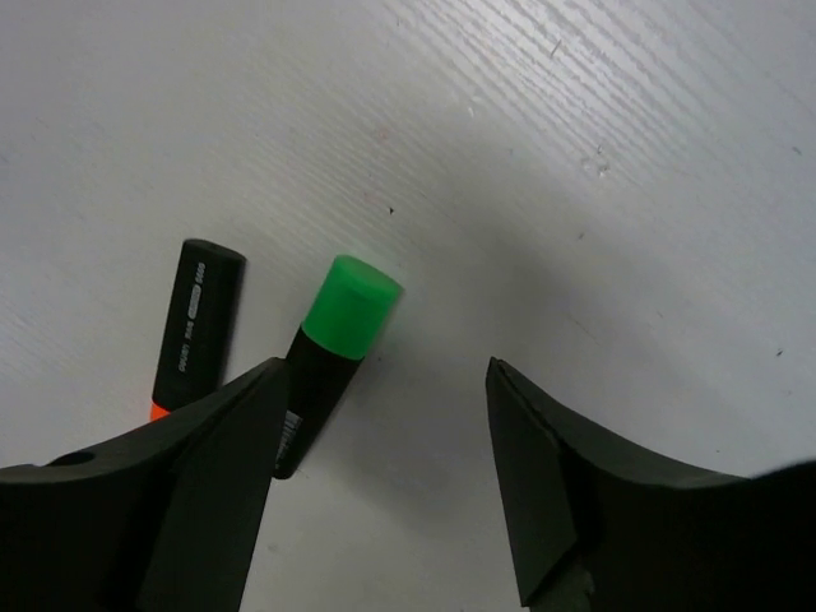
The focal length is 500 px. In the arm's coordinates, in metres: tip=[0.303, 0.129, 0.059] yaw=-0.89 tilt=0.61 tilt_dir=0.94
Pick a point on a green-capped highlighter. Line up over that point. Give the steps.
Green-capped highlighter: at (341, 325)
Spot straight below the gripper: (413, 320)
Error right in the image ≈ -0.024 m
Error up in the image ≈ 0.002 m
Image right, in the arm's axes = (cos(yaw), sin(yaw)) = (cos(-0.89), sin(-0.89)) = (0.629, -0.777)
Image up, in the arm's axes = (-sin(yaw), cos(yaw)) = (0.777, 0.629)
Move = error right * image right + error up * image up = -0.024 * (0.629, -0.777) + 0.002 * (0.777, 0.629) = (-0.014, 0.020) m
Goal = tip + move = (0.303, 0.129) + (-0.014, 0.020) = (0.289, 0.149) m
Length of the move = sqrt((-0.014)^2 + 0.020^2) = 0.024 m
Lined up to begin with (within 0.02 m)? 0.024 >= 0.02, so no
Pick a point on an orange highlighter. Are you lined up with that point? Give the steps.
Orange highlighter: at (205, 296)
Spot straight below the gripper: (413, 320)
Error right in the image ≈ -0.080 m
Error up in the image ≈ 0.008 m
Image right, in the arm's axes = (cos(yaw), sin(yaw)) = (cos(-0.89), sin(-0.89)) = (0.629, -0.777)
Image up, in the arm's axes = (-sin(yaw), cos(yaw)) = (0.777, 0.629)
Move = error right * image right + error up * image up = -0.080 * (0.629, -0.777) + 0.008 * (0.777, 0.629) = (-0.044, 0.067) m
Goal = tip + move = (0.303, 0.129) + (-0.044, 0.067) = (0.259, 0.196) m
Length of the move = sqrt((-0.044)^2 + 0.067^2) = 0.080 m
Lined up (within 0.02 m)? 0.080 >= 0.02, so no
